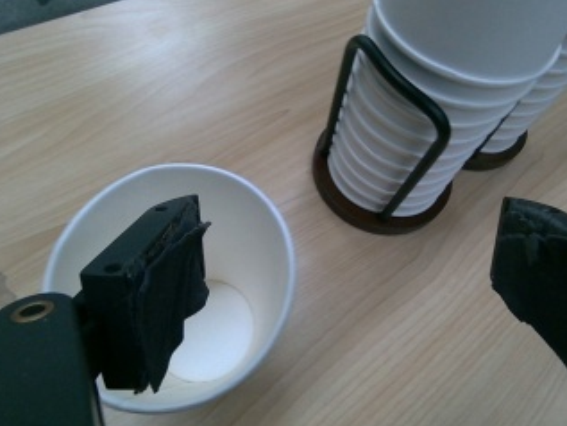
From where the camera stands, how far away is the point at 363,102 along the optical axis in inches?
8.03

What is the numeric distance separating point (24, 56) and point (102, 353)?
1.131ft

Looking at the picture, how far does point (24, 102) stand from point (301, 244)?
9.24 inches

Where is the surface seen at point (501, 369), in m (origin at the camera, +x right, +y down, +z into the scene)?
(0.139, 0.099, 0.236)

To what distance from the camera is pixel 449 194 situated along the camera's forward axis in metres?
0.284

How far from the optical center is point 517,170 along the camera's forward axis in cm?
31.2

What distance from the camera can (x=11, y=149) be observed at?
11.19 inches

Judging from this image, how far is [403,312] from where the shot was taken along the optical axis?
249 mm

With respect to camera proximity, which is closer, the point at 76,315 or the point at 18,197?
the point at 76,315

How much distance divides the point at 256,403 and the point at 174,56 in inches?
11.07

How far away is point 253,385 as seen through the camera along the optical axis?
22.3 centimetres

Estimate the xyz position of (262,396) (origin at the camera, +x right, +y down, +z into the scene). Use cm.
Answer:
(-1.2, 10.4, 22.0)

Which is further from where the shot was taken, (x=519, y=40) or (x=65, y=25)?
(x=65, y=25)

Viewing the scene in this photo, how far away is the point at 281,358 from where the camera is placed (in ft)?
0.756

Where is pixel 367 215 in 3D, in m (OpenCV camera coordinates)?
(0.059, 0.002, 0.267)

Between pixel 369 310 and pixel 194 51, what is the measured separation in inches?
10.34

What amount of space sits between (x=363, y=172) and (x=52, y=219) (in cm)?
20.3

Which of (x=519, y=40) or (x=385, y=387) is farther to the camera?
(x=385, y=387)

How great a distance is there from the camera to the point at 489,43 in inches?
5.67

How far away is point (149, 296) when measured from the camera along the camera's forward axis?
0.073 m

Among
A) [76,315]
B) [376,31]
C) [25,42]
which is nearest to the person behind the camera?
[76,315]

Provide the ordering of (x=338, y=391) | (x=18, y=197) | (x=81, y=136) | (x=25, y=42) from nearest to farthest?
(x=338, y=391) < (x=18, y=197) < (x=81, y=136) < (x=25, y=42)

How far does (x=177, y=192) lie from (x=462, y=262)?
0.205 metres
